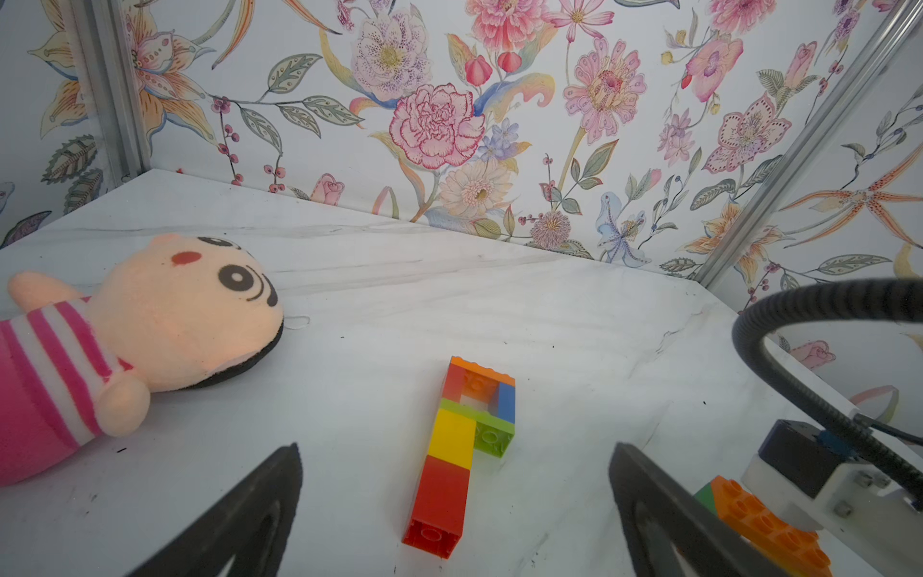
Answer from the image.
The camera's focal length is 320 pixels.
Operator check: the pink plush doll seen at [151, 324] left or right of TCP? For the pink plush doll seen at [151, 324], it's left.
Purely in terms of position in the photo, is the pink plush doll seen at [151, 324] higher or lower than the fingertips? The pink plush doll seen at [151, 324] is higher in the photo.
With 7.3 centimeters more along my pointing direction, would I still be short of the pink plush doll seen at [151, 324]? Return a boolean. true
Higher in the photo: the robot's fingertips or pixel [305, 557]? In the photo, the robot's fingertips appear higher than pixel [305, 557].
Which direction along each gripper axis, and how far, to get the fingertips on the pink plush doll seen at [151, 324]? In the end effector's frame, the offset from the fingertips to the pink plush doll seen at [151, 324] is 18.2 centimeters left, 2.0 centimeters down and 9.8 centimeters forward.
